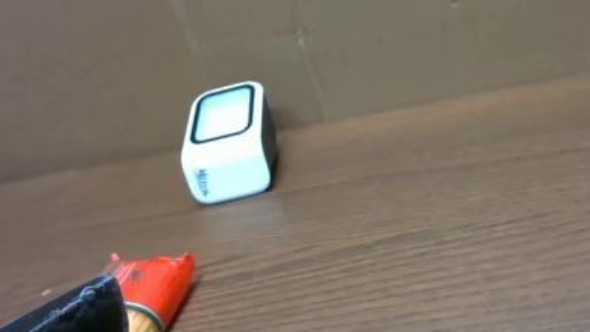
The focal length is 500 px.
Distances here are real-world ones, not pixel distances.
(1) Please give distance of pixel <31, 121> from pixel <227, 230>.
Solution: 17.5 inches
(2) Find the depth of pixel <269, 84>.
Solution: 25.9 inches
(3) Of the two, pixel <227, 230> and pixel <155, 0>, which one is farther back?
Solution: pixel <155, 0>
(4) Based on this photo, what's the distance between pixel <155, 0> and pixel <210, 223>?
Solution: 11.9 inches
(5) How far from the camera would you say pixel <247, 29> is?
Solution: 24.6 inches
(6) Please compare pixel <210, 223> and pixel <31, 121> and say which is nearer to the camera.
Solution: pixel <210, 223>
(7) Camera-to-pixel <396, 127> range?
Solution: 22.9 inches
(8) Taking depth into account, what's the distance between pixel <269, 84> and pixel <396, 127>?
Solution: 7.2 inches
